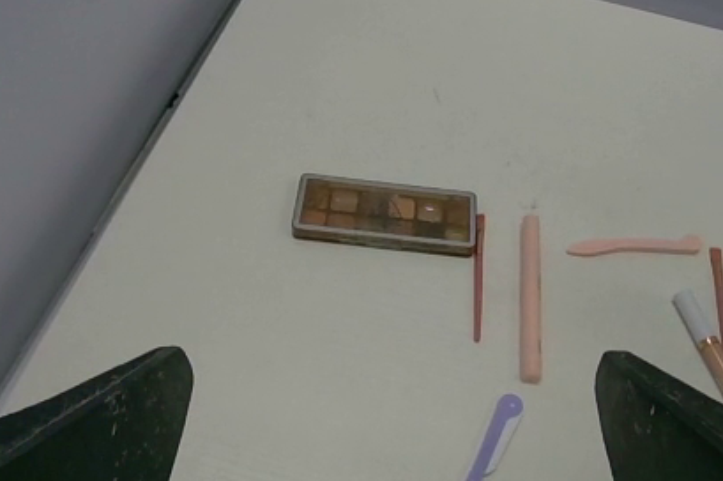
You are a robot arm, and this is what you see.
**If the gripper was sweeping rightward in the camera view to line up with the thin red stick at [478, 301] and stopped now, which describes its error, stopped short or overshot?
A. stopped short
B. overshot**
A

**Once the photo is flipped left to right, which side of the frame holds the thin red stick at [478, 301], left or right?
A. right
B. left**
B

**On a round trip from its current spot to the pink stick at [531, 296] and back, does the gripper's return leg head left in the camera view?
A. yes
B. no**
A

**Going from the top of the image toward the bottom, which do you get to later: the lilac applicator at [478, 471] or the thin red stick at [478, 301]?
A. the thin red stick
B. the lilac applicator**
B

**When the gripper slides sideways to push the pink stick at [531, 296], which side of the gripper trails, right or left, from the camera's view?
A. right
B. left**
B

